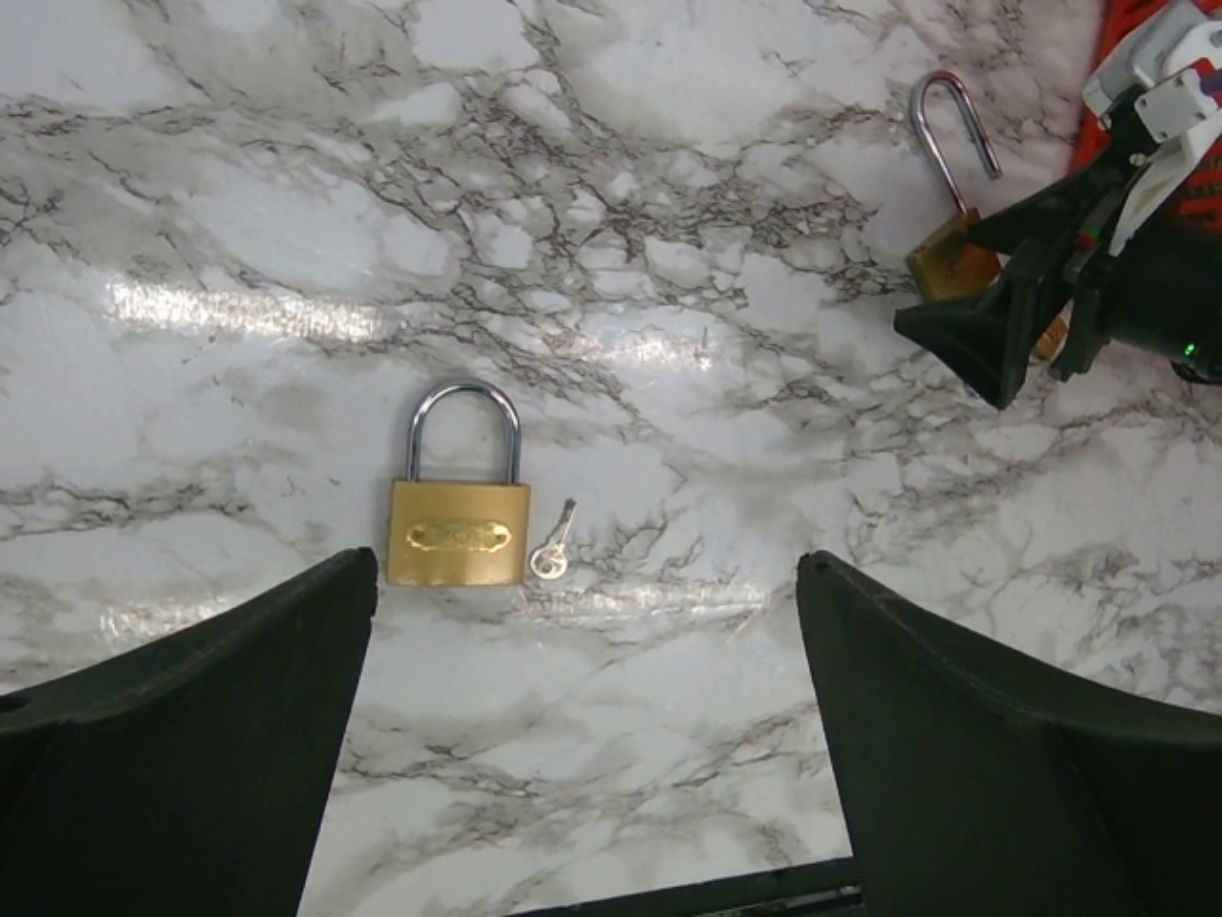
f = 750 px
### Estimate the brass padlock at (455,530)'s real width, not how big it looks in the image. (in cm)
6.3 centimeters

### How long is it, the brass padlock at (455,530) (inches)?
3.8 inches

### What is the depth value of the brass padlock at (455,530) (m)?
0.356 meters

